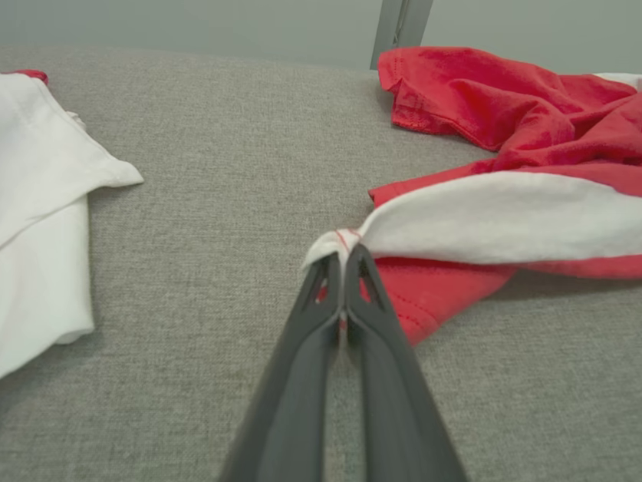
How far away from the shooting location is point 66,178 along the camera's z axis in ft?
0.529

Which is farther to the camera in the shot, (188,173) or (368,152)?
(368,152)

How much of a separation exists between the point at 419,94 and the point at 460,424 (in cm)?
19.3

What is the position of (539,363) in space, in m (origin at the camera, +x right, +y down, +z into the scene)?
(0.084, 0.047, 0.140)

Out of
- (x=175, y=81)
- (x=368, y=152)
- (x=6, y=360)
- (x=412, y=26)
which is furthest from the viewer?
(x=412, y=26)

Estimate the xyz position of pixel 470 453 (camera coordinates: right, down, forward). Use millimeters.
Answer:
(48, 68, 118)

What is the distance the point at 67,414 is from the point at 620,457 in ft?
0.593

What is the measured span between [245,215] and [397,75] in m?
0.159

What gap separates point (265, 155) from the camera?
0.206 m

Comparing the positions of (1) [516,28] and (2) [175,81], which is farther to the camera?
(1) [516,28]

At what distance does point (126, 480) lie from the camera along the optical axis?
0.104 meters

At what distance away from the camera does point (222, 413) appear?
0.385ft

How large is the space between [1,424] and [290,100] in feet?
0.736

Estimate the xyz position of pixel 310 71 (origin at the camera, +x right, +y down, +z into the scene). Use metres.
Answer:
(-0.009, -0.142, 0.312)

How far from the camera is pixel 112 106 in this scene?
0.227 m

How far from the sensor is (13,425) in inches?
4.26

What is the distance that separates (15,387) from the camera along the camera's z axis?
11.5 cm

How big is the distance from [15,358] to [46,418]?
0.021 m

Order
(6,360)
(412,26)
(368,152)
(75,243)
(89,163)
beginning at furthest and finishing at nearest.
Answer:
(412,26) > (368,152) > (89,163) > (75,243) > (6,360)

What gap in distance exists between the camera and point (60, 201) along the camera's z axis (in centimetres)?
15.3

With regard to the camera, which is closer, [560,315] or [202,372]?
[202,372]

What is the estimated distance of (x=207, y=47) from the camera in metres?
0.565

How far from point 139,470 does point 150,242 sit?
0.085 metres
